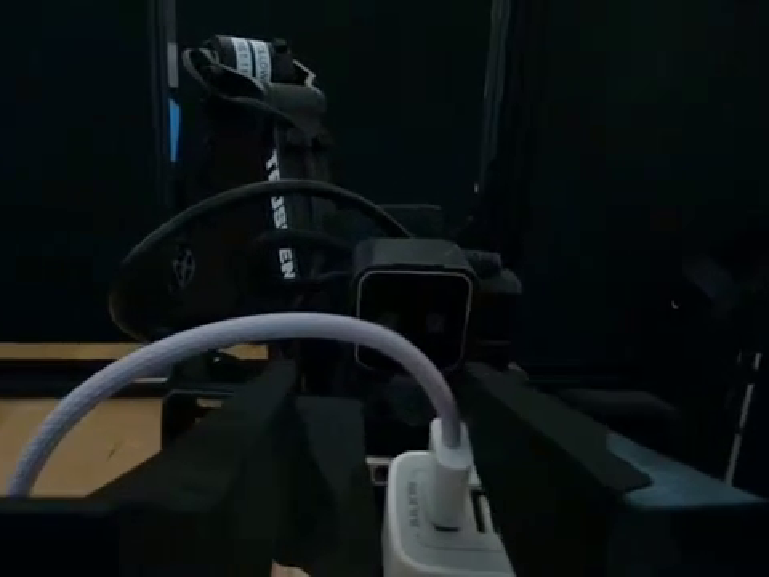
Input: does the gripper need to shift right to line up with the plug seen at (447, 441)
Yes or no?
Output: Yes.
